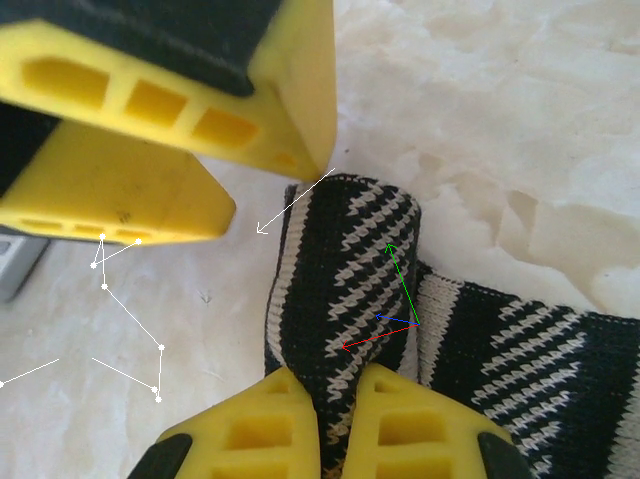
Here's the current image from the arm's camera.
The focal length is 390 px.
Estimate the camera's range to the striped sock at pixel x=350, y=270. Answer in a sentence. By my estimate, the striped sock at pixel x=350, y=270 is 8.8 cm from the camera.
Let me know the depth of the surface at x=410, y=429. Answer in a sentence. The distance between the camera and the surface at x=410, y=429 comes out to 7.0 cm.
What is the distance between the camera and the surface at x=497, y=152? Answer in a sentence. By my estimate, the surface at x=497, y=152 is 13.7 cm from the camera.
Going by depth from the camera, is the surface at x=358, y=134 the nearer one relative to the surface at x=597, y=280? nope
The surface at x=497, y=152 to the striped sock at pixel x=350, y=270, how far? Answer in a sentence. The Euclidean distance from the surface at x=497, y=152 to the striped sock at pixel x=350, y=270 measures 8.3 cm.
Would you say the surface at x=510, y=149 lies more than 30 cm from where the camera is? nope
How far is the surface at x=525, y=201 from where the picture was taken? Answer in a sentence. Seen from the camera, the surface at x=525, y=201 lies at a depth of 12.5 cm.
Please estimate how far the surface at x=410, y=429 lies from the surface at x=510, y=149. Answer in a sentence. The vector from the surface at x=410, y=429 to the surface at x=510, y=149 has a length of 10.6 cm.
